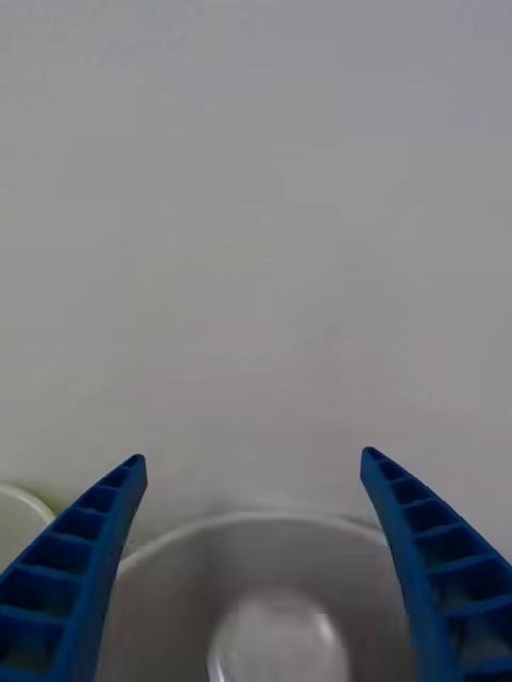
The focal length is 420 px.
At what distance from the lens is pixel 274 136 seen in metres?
0.182

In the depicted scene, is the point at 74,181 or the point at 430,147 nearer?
the point at 430,147

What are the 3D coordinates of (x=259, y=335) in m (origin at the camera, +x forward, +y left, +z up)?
(0.209, -0.003, 0.003)

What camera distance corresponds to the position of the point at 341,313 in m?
0.201

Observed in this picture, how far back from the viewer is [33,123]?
0.192 meters

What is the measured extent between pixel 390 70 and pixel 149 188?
114 mm

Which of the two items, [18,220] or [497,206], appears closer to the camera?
[497,206]

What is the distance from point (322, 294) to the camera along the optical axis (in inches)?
7.85

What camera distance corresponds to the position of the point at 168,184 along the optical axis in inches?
7.61

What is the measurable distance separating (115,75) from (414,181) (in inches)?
5.47

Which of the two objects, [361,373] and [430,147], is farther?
[361,373]

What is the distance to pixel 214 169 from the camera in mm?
189

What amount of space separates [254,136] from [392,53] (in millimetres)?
63

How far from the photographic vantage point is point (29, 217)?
20.6cm

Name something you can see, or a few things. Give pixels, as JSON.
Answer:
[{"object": "gray bin", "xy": [257, 532]}]

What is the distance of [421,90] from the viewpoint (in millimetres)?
170

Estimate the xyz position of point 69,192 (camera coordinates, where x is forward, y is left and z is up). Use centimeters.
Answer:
(20.0, 8.9, 7.2)
